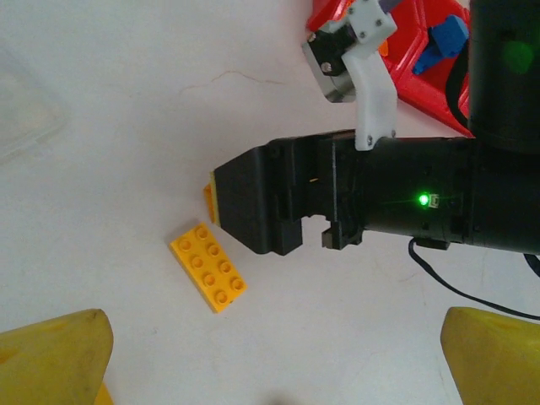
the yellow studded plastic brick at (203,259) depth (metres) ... 0.25
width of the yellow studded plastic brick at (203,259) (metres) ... 0.03
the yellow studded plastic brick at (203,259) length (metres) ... 0.06
